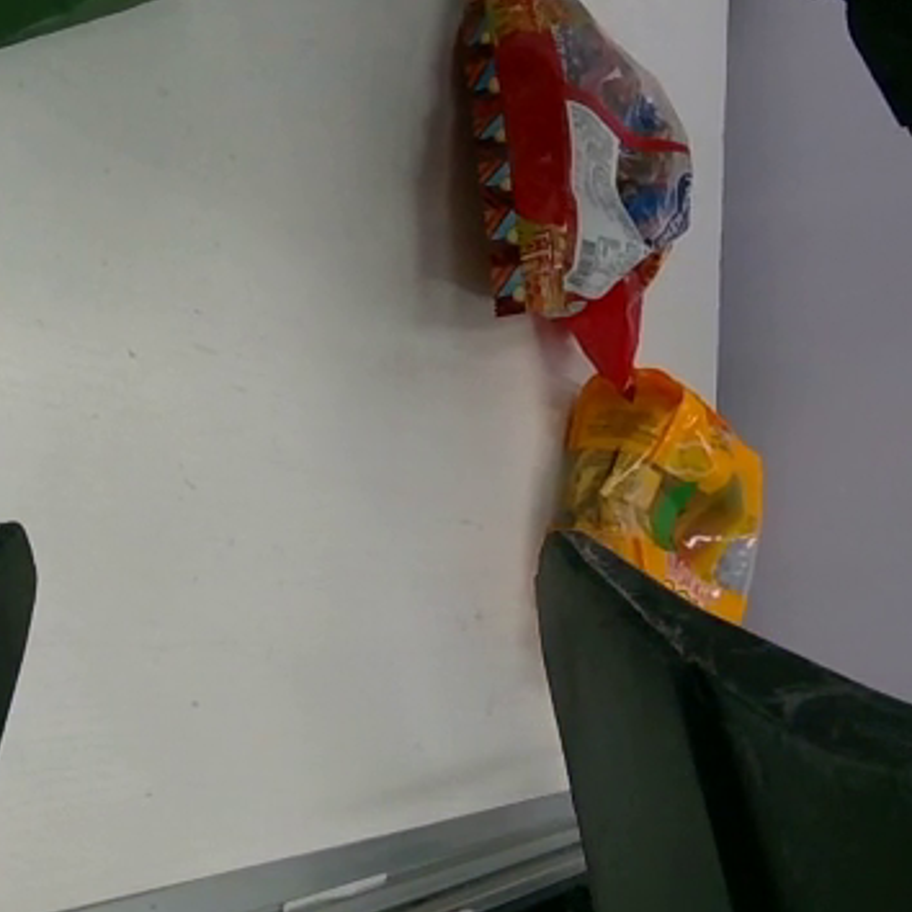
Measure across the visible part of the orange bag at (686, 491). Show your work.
True size ≈ 14.0 cm
Opposite edges: (568, 426), (757, 531)
Size in the image = √((757 − 568)² + (531 − 426)²) = 216 px
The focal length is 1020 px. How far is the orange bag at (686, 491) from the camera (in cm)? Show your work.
Distance from the camera = focal length × true size / size in the image = 1020 × 14.0 / 216 = 66.1 cm
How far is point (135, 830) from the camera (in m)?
0.379
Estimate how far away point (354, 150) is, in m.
0.478
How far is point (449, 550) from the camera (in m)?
0.533
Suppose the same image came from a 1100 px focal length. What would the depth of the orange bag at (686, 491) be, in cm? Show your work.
Distance from the camera = focal length × true size / size in the image = 1100 × 14.0 / 216 = 71.3 cm
